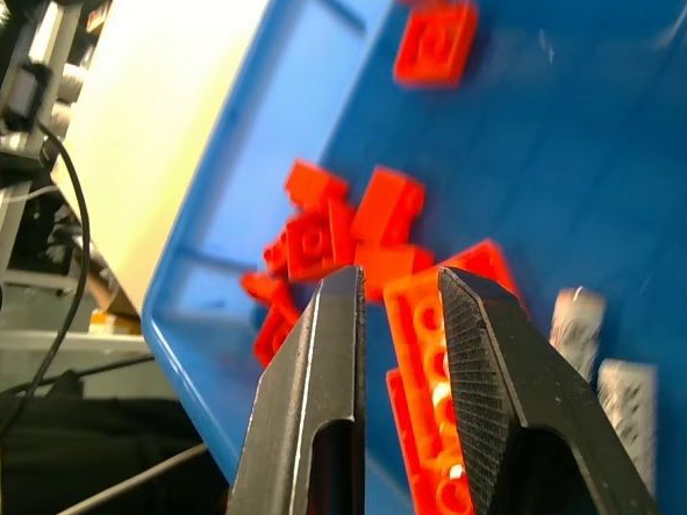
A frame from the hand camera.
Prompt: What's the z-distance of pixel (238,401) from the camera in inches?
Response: 7.9

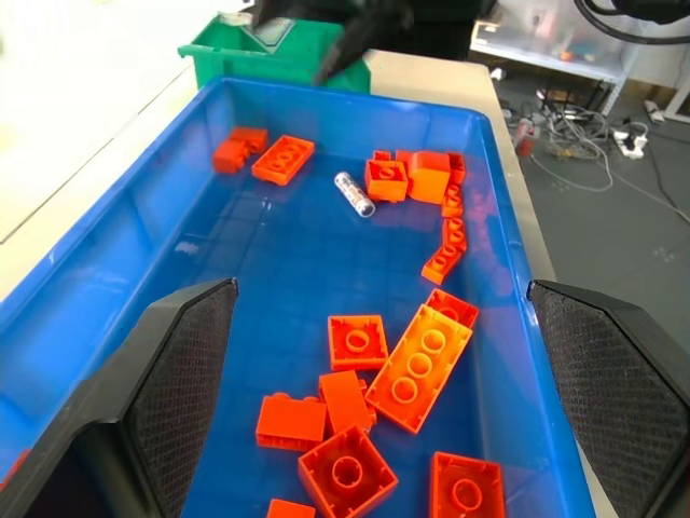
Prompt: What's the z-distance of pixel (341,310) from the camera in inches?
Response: 9.9

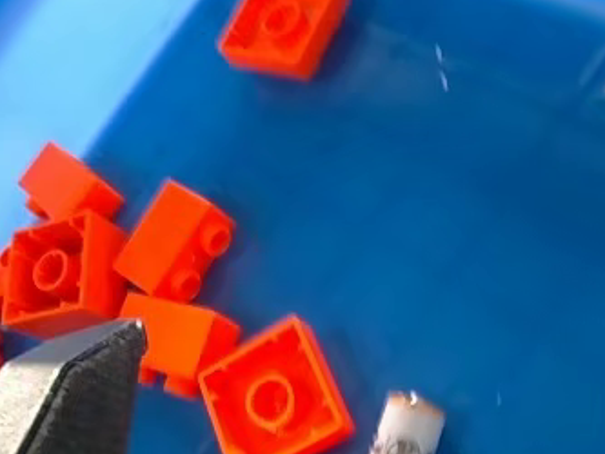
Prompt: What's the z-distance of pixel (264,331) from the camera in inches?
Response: 7.8

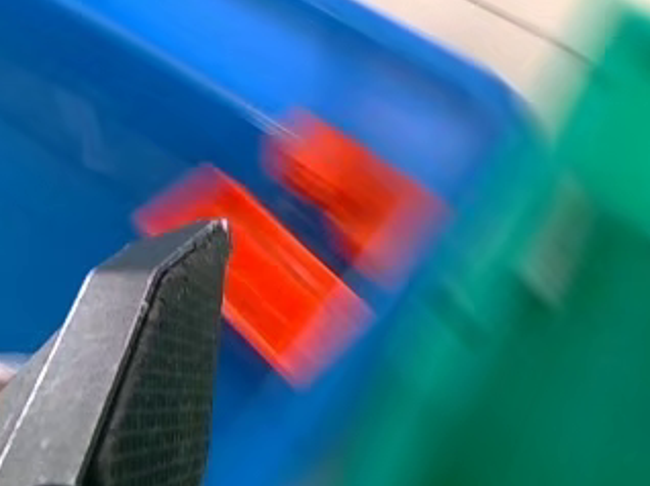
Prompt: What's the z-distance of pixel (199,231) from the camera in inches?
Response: 3.7

